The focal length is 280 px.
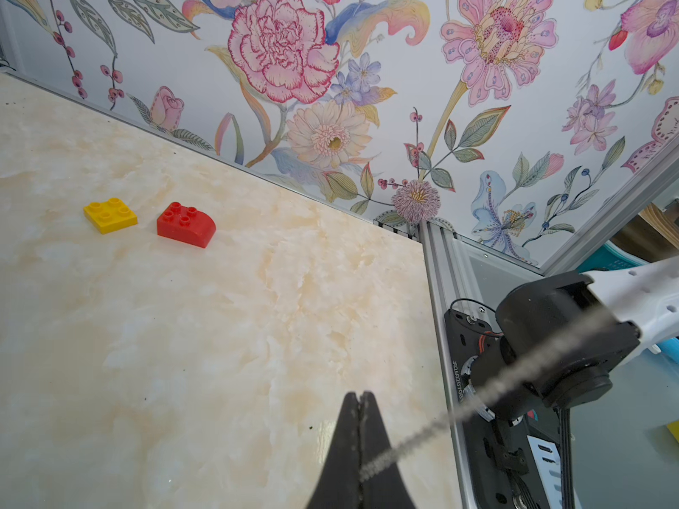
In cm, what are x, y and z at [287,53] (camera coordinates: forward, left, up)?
(42.1, 7.5, 27.7)

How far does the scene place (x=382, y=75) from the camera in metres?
0.419

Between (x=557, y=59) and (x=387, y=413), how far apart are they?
0.485 meters

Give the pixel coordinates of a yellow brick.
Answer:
[110, 215]

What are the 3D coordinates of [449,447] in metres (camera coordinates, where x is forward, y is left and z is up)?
(0.258, -0.101, -0.165)

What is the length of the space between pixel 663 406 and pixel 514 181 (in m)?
0.393

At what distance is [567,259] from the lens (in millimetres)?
532

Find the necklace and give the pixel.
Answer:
(441, 423)

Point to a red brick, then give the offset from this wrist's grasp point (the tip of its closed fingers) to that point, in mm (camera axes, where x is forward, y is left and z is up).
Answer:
[187,223], offset (214, 164, 79)

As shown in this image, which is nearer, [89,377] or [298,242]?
[89,377]

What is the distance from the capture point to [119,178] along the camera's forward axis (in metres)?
0.352

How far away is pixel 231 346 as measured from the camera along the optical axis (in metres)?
0.260

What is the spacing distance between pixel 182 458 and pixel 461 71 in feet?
1.678

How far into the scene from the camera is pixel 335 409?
251 mm

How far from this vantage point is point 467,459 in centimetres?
25.6

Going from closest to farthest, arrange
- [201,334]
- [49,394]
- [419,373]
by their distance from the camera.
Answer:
[49,394] → [201,334] → [419,373]

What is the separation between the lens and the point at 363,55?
0.407m

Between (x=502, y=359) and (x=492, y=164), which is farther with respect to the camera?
(x=492, y=164)

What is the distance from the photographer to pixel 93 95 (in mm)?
504

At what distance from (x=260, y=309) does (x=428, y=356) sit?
0.192m
